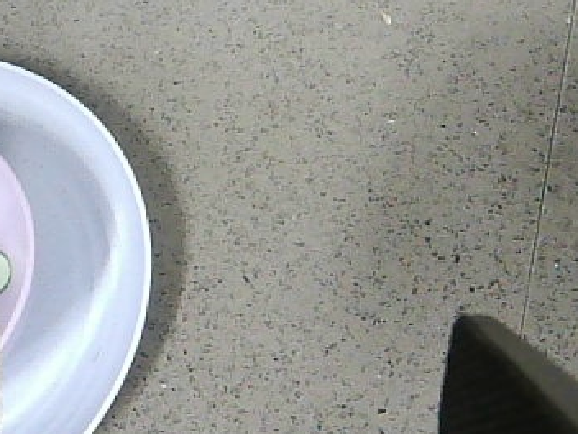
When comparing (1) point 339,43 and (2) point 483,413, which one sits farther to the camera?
(1) point 339,43

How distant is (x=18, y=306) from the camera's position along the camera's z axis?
0.311 metres

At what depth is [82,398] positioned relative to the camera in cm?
34.1

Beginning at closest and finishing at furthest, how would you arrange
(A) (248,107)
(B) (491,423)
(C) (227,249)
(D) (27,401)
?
(B) (491,423), (D) (27,401), (C) (227,249), (A) (248,107)

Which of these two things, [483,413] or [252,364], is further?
[252,364]

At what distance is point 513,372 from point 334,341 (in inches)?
10.66

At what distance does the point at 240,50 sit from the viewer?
425 millimetres

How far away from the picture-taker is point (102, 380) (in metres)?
0.342

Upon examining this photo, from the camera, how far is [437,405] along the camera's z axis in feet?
1.180

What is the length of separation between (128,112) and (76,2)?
0.078 m

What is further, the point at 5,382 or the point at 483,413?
the point at 5,382

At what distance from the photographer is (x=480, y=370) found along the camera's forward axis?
109 millimetres

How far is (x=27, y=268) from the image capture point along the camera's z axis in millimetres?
316

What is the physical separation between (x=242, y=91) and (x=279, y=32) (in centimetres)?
4.1

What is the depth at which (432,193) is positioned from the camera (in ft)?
1.302

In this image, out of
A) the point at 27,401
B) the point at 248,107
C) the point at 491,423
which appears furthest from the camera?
the point at 248,107

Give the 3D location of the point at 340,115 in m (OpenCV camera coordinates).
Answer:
(0.026, -0.051, 0.412)

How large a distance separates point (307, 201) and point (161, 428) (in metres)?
0.124

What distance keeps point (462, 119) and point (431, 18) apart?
0.062 metres

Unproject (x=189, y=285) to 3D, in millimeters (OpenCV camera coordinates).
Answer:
(-46, 32, 378)

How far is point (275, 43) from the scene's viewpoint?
42.7 cm

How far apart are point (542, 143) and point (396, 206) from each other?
3.14 inches

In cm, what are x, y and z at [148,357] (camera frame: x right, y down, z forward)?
(-6.3, 6.3, 36.5)
